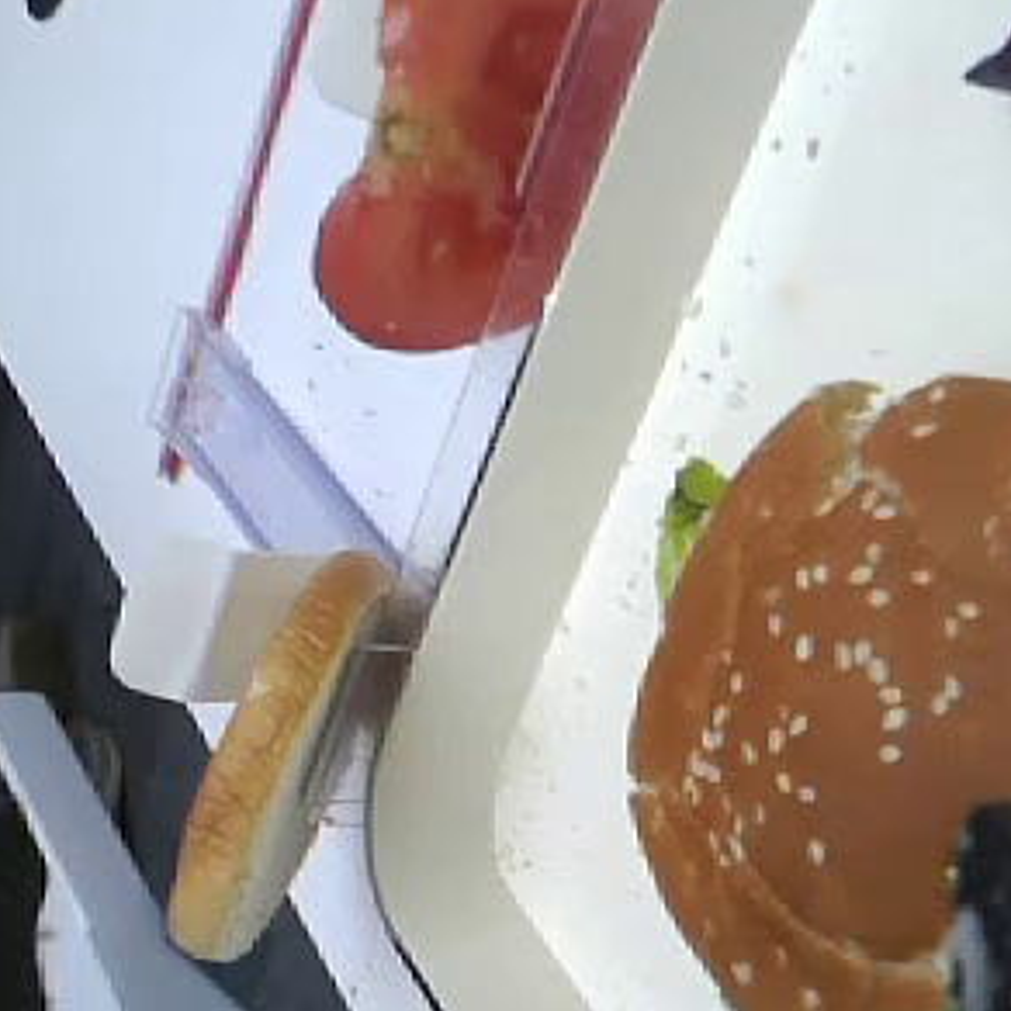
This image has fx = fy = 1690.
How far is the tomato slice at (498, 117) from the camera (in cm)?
30.3
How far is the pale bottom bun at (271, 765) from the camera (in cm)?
32.0
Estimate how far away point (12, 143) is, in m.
0.65
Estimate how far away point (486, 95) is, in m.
0.31
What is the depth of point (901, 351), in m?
0.27
